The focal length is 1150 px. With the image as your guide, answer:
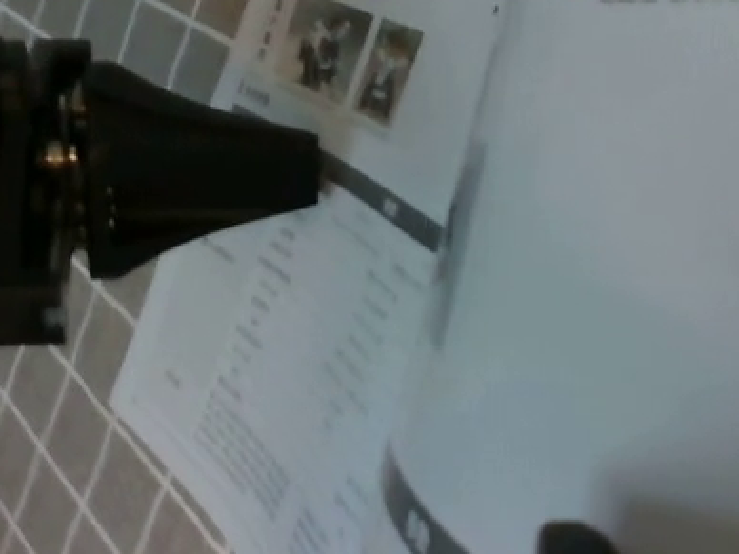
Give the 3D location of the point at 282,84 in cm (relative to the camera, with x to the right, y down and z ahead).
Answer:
(-3.0, -6.6, 39.9)

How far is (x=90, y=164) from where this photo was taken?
33.2 cm

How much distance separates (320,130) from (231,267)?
0.207 ft

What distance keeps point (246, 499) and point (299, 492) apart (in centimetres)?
3.0

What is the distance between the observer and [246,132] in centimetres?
34.6

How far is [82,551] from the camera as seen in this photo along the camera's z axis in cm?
46.3

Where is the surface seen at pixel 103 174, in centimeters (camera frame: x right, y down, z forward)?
(-7.6, -2.9, 33.4)

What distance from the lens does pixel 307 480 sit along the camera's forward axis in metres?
0.36

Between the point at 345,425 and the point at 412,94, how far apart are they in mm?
101

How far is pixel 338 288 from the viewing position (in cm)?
36.0

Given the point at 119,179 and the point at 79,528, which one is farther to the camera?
the point at 79,528

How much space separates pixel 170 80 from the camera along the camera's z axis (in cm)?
45.9

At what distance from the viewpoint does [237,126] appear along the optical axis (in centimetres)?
34.5

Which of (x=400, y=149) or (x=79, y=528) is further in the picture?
(x=79, y=528)

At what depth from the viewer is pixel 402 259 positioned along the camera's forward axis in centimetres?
33.6

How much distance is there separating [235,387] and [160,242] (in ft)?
0.22

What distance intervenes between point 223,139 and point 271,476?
0.364 ft

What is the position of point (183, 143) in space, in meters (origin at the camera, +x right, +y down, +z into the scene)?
(-0.054, -0.039, 0.339)

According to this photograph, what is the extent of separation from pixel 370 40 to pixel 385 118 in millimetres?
29

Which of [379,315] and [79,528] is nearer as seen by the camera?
[379,315]

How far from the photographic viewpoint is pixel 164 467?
42.6 cm
